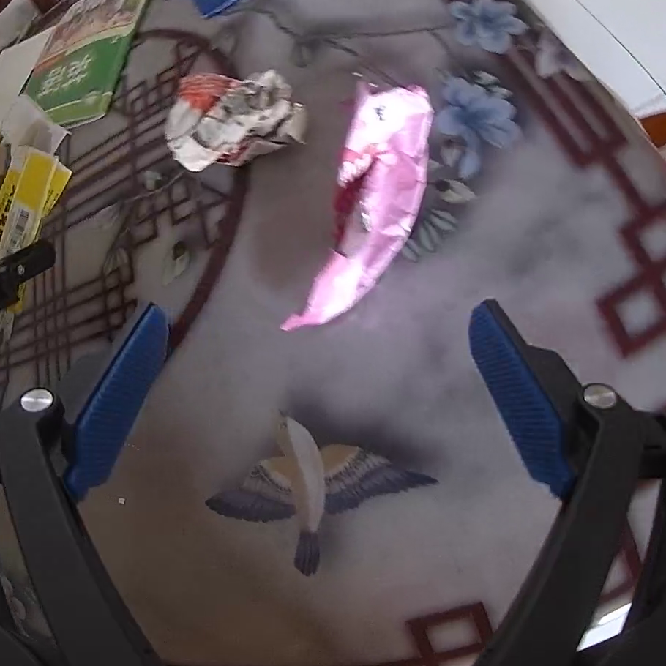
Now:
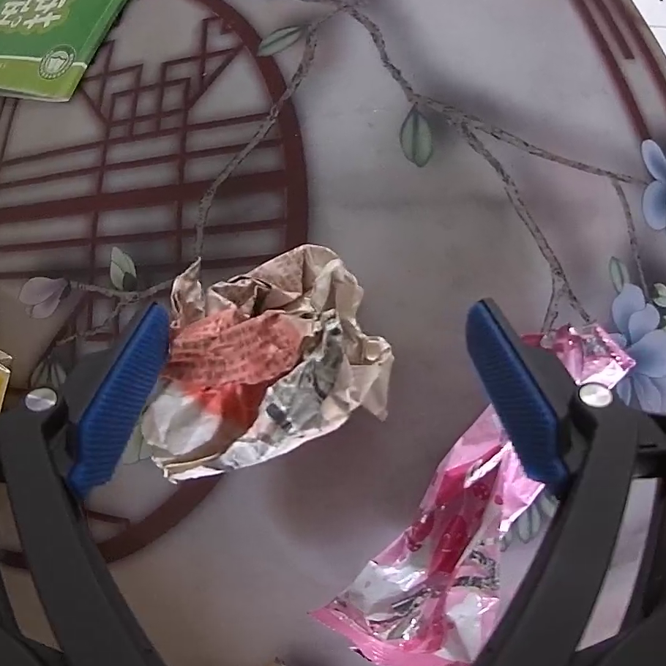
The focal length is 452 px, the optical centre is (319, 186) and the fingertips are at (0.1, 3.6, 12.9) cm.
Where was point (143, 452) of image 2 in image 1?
[176, 271]
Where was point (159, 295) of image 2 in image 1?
[175, 182]
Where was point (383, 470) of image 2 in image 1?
[316, 220]
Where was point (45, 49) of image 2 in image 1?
[82, 94]
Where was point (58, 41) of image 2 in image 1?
[89, 87]
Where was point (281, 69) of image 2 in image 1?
[223, 52]
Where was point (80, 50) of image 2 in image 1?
[105, 86]
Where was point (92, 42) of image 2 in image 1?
[112, 79]
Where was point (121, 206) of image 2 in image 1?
[148, 150]
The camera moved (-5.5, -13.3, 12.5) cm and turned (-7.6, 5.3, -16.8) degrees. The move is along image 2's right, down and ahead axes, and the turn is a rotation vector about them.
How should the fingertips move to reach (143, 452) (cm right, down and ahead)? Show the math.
Same point in image 1: (176, 271)
Lens distortion: too large to triangulate
Depth by eye ≈ 16.6 cm
Right of the camera ≈ -7.9 cm
Down from the camera ≈ 12.0 cm
From the fingertips = (right, down, depth) − fingertips = (-7.9, 12.0, 16.6) − (0.1, 3.6, 12.9) = (-8.0, 8.4, 3.7) cm
Would closing now pinch that exact spot? no
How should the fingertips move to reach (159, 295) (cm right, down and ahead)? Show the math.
Same point in image 1: (175, 182)
Lens distortion: small
Corrected for the turn = (175, 182) rotated by (7.6, -5.3, 16.8) degrees = (142, 71)
Parallax in y = 71 − 295 = -224 px
Pixels from centre = 71 − 186 = -115 px
Depth = (focal length × move down − pixels from centre × move ahead) / parallax = (452 × (-13.3) − (-115) × 12.5) / (-224) = (-6011.6 − (-1437.5)) / (-224) = -4574.1 / (-224) = 20.4 cm
Right of the camera ≈ -7.7 cm
Down from the camera ≈ 5.3 cm
From the fingertips = (right, down, depth) − fingertips = (-7.7, 5.3, 20.4) − (0.1, 3.6, 12.9) = (-7.8, 1.7, 7.5) cm
Would closing now pinch that exact spot? no
